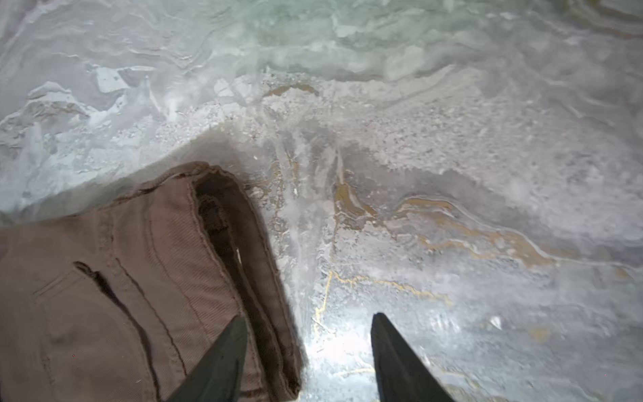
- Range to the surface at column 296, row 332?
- about 0.159m
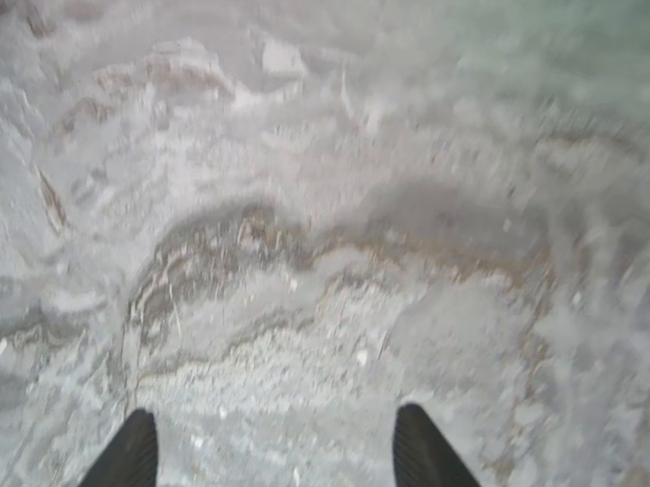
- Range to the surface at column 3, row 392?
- about 0.289m
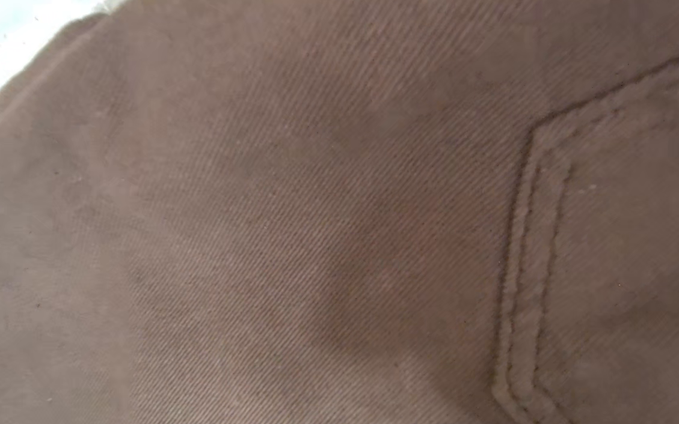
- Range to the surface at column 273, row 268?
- about 0.116m
